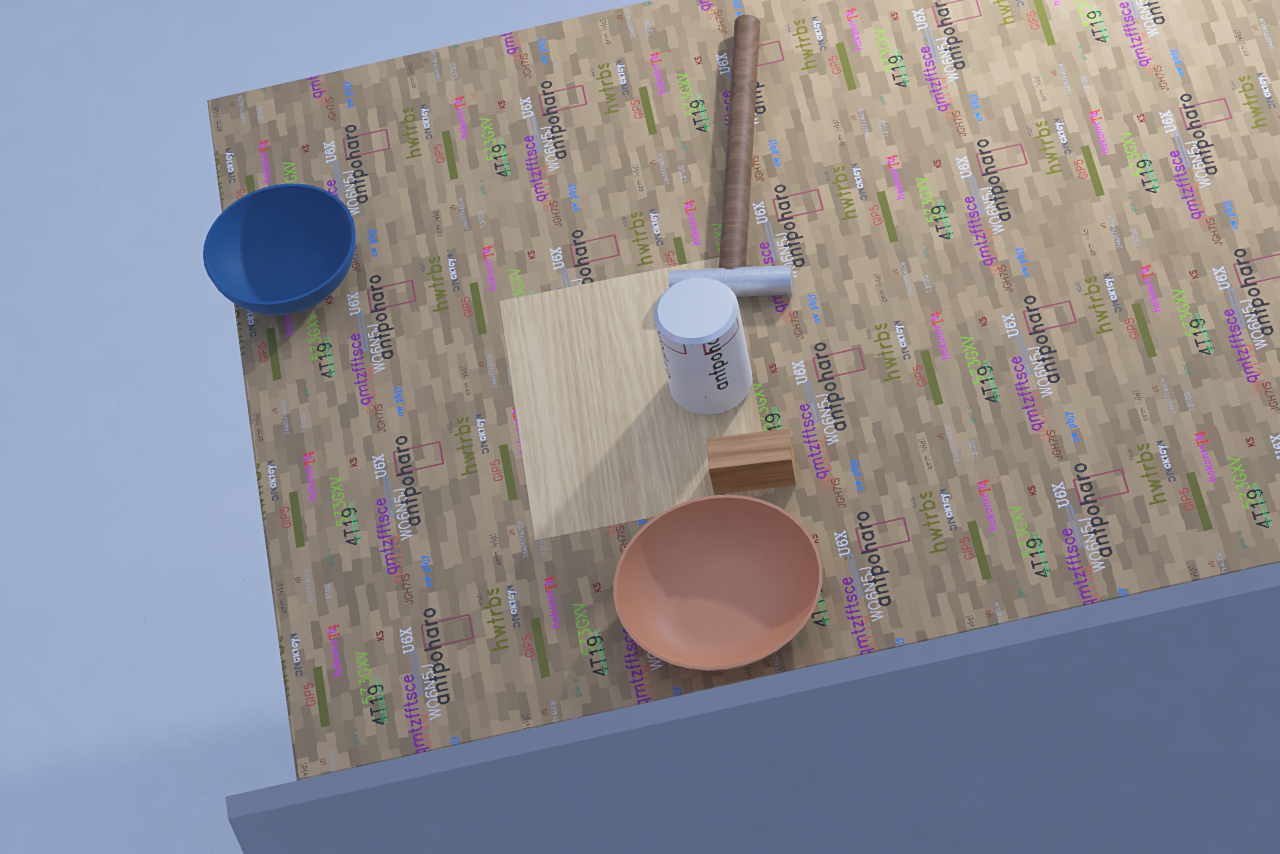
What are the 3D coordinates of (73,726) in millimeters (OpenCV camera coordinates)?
(-638, 337, 4301)

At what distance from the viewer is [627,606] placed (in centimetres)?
322.6

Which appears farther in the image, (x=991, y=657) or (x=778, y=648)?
(x=778, y=648)

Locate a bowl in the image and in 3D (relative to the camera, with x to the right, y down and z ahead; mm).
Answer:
(718, 582), at (67, 133, 3260)

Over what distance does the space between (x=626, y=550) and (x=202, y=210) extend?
5.337 ft

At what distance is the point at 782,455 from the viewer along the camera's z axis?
328.7 cm

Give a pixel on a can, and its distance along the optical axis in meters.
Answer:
(703, 346), 3.290 meters

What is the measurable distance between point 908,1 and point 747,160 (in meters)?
0.253

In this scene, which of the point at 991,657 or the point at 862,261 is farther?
the point at 862,261

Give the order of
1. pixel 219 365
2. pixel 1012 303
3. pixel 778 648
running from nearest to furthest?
1. pixel 778 648
2. pixel 1012 303
3. pixel 219 365

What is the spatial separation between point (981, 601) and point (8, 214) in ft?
6.385

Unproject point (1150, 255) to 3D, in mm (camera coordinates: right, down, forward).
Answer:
(456, -153, 3409)

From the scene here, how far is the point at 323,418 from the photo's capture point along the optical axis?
3434 millimetres

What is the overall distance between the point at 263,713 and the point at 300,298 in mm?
937

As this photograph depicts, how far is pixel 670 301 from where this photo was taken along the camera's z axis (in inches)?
130.47

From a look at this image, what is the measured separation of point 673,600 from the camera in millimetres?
3255

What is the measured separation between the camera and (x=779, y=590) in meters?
3.244

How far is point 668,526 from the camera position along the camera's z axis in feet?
10.722

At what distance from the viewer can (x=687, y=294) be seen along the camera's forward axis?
10.879ft
